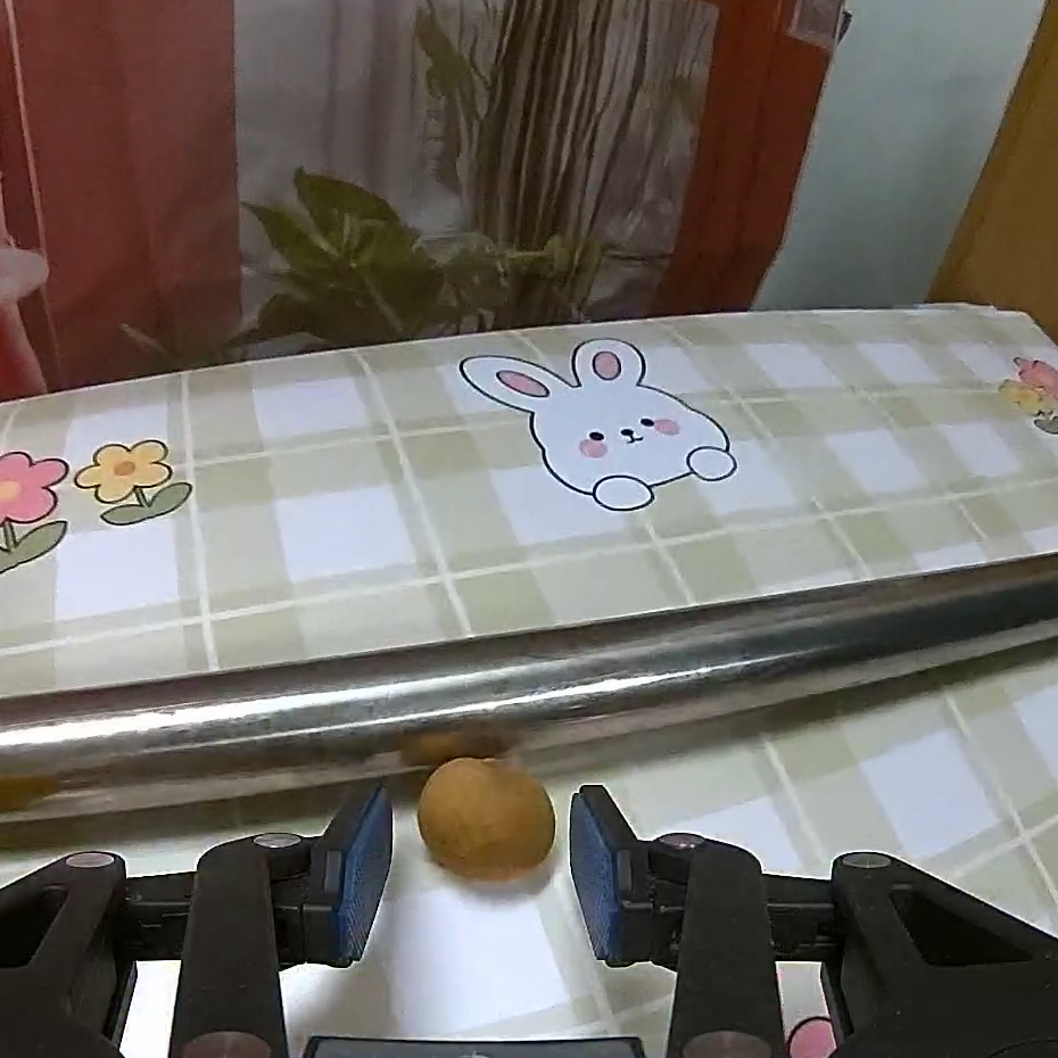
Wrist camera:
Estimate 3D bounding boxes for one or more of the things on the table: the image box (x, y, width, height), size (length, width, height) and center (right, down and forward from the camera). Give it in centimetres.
brown ball: [418, 758, 137, 123], [2.6, 1.7, 2.4], [-0.8, 5.8, 15.5] cm

